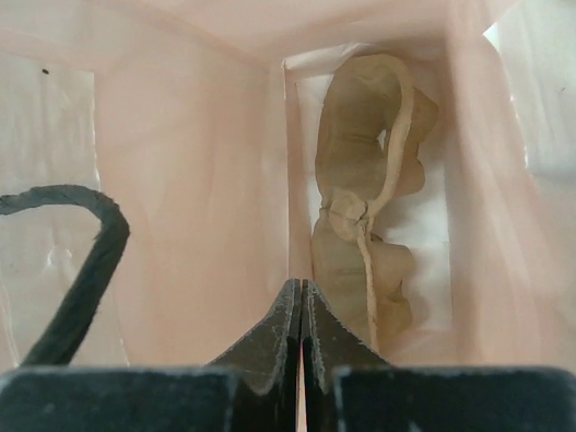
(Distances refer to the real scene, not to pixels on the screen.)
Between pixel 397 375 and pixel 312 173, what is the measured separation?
12.55 inches

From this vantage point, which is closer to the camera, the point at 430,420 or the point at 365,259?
the point at 430,420

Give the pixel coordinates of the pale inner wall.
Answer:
(178, 166)

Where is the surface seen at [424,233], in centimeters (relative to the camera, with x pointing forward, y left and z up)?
(32.1, -10.4, -1.3)

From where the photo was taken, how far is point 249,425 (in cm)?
4.0

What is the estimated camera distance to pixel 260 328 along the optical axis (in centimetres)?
10.1

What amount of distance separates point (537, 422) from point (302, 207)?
0.321 m

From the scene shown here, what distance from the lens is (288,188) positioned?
0.346 metres

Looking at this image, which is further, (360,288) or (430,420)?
(360,288)

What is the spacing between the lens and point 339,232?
0.298 meters

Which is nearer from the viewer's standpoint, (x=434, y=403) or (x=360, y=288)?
(x=434, y=403)

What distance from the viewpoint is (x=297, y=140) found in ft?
1.138

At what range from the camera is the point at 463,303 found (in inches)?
11.89

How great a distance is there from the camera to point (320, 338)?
0.305 ft

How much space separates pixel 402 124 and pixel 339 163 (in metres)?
0.069

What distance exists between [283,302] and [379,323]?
0.631 ft

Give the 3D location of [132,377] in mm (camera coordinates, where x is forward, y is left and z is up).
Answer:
(34, 12, -13)

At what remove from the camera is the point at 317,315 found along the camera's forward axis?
0.357 feet

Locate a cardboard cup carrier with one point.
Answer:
[364,210]
